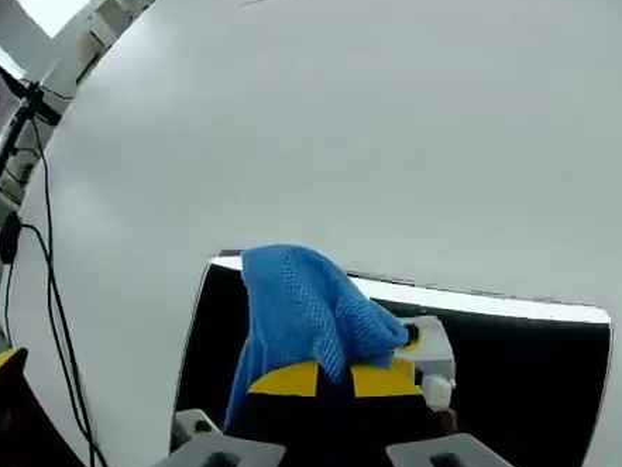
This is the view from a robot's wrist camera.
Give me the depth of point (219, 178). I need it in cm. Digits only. 20.0
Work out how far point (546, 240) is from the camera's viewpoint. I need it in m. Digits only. 0.120
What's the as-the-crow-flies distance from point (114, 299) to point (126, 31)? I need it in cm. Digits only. 70.4
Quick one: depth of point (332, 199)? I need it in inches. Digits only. 6.6
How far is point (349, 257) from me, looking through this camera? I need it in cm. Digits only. 15.2
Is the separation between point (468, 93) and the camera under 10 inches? Yes
